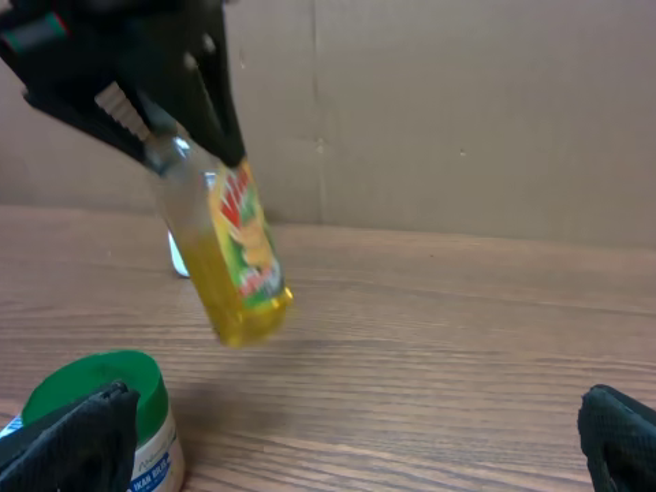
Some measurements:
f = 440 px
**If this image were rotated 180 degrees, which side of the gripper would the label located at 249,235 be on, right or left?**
right

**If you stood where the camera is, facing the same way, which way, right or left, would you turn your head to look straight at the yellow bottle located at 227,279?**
left

